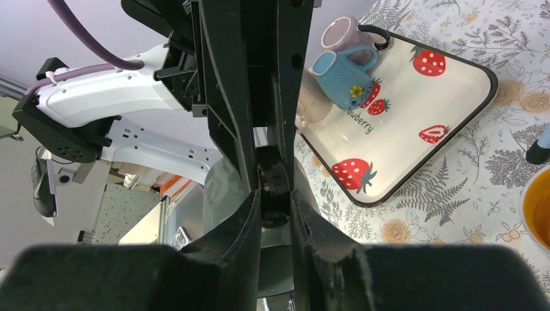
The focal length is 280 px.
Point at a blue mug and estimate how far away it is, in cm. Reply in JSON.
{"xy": [344, 80], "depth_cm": 49.4}
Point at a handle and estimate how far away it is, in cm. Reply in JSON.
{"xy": [367, 66], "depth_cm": 53.2}
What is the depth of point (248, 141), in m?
0.154
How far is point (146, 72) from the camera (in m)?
0.300
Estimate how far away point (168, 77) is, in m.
0.282
